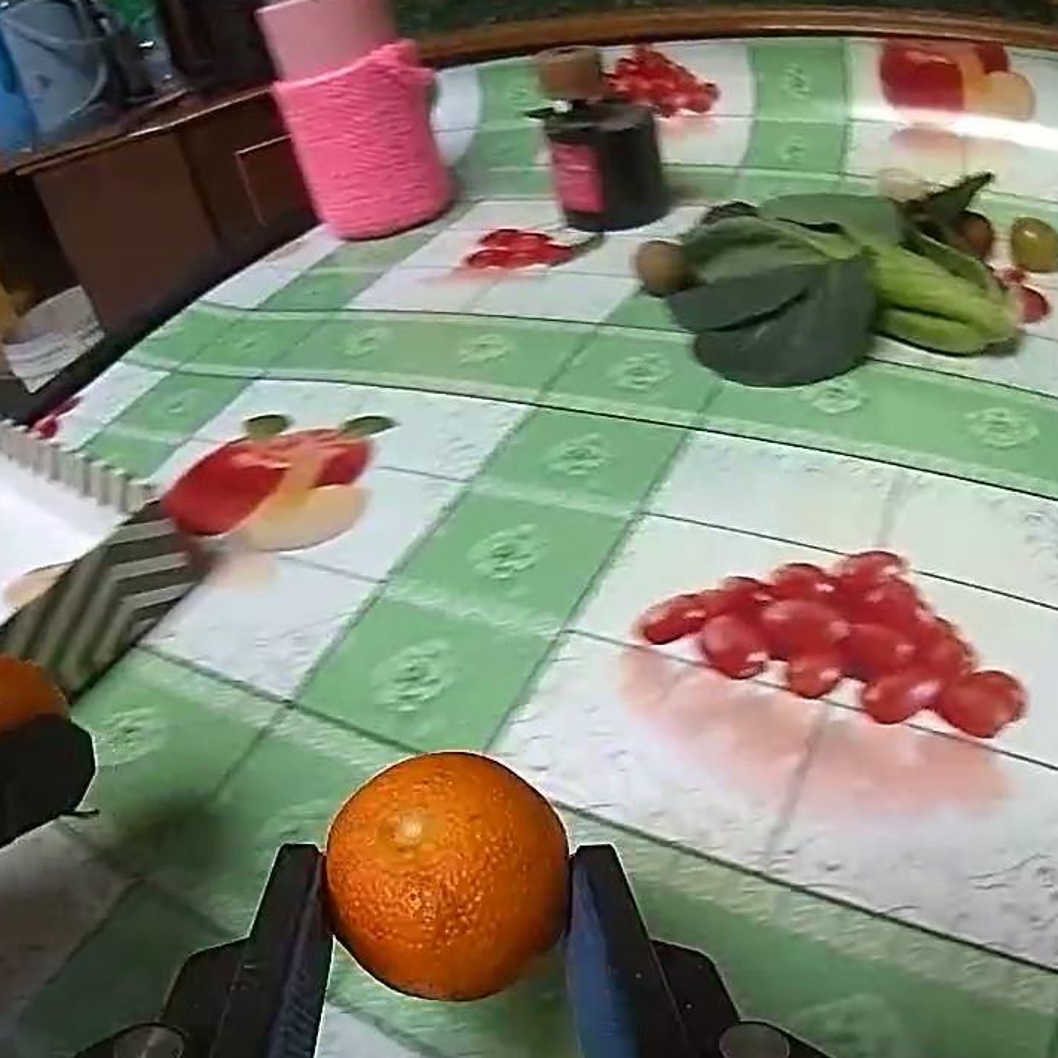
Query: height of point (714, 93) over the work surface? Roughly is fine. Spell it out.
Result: thirty-six millimetres
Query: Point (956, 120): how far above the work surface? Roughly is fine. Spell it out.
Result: thirty-two millimetres
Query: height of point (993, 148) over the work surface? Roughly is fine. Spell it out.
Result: twenty-one millimetres
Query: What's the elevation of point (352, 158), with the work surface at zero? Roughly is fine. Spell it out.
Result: fifty-one millimetres
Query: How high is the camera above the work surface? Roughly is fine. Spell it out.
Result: one hundred sixty-three millimetres
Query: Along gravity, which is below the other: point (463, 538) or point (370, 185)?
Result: point (463, 538)
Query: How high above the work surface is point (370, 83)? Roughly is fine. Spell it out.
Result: eighty-nine millimetres
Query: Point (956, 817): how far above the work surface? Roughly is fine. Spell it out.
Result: zero millimetres
